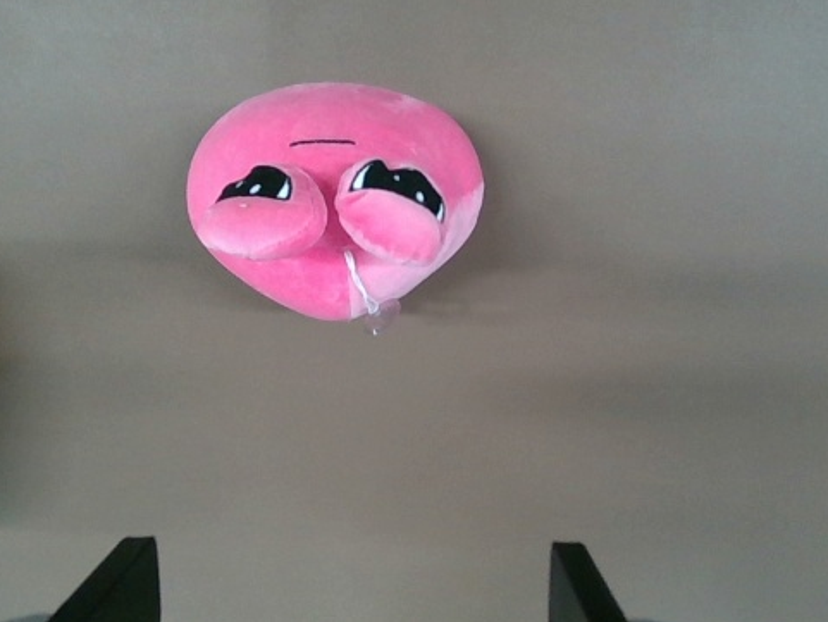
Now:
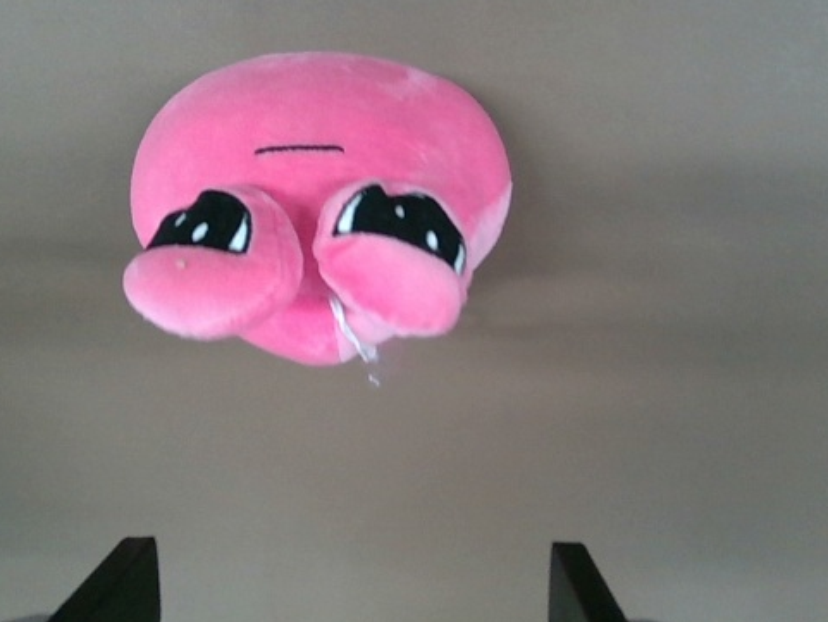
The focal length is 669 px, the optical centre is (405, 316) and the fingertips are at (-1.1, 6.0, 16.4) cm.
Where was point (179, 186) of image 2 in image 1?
[232, 171]
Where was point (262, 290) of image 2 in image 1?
[300, 223]
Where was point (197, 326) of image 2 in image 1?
[254, 247]
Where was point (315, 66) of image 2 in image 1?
[333, 90]
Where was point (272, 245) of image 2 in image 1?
[307, 197]
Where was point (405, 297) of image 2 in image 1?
[400, 231]
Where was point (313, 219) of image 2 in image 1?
[333, 187]
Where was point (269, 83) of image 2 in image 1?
[299, 100]
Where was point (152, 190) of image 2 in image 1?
[208, 178]
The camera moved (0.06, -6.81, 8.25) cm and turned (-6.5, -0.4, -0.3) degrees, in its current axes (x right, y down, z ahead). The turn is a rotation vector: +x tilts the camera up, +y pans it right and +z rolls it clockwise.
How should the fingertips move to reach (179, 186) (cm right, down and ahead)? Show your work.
Same point in image 1: (232, 171)
Lens distortion: small
With the camera's turn undone = (232, 171) rotated by (6.5, 0.4, 0.3) degrees = (233, 89)
Parallax in y = 89 - 186 = -97 px
Pixels from centre = 89 - 316 = -227 px
Depth = (focal length × move down - pixels from centre × move ahead) / parallax = (669 × (-6.81) - (-227) × 8.25) / (-97) = (-4555.89 - (-1872.75)) / (-97) = -2683.14 / (-97) = 27.7 cm
Right of the camera = (x - centre x) × depth / focal length = (179 - 405) × 27.7 / 669 = -9.4 cm
Down from the camera = (y - centre y) × depth / focal length = (186 - 316) × 27.7 / 669 = -5.4 cm
Offset = (right, down, depth) - fingertips = (-9.4, -5.4, 27.7) - (-1.1, 6.0, 16.4) = (-8.3, -11.4, 11.3) cm
If I closed now, would that point be between the fingertips? no
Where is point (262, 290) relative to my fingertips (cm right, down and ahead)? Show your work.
Same point in image 1: (300, 223)
Lens distortion: small
With the camera's turn undone = (300, 223) rotated by (6.5, 0.4, 0.3) degrees = (303, 144)
Parallax in y = 144 - 290 = -146 px
Pixels from centre = 144 - 316 = -172 px
Depth = (focal length × move down - pixels from centre × move ahead) / parallax = (669 × (-6.81) - (-172) × 8.25) / (-146) = (-4555.89 - (-1419)) / (-146) = -3136.89 / (-146) = 21.5 cm
Right of the camera = (x - centre x) × depth / focal length = (262 - 405) × 21.5 / 669 = -4.6 cm
Down from the camera = (y - centre y) × depth / focal length = (290 - 316) × 21.5 / 669 = -0.8 cm
Offset = (right, down, depth) - fingertips = (-4.6, -0.8, 21.5) - (-1.1, 6.0, 16.4) = (-3.5, -6.8, 5.1) cm
If I closed now, would that point be between the fingertips? no
